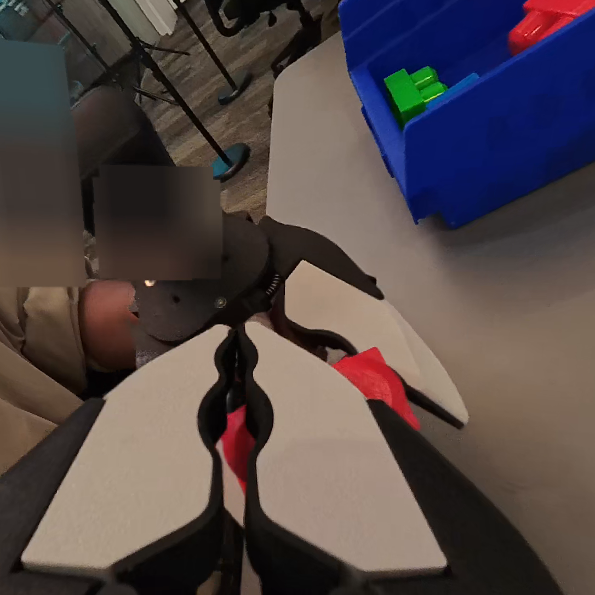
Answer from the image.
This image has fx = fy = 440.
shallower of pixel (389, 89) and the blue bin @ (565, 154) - The blue bin @ (565, 154)
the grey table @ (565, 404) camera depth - 240 mm
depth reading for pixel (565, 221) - 308 mm
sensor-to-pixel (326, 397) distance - 96 mm
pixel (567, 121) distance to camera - 294 mm
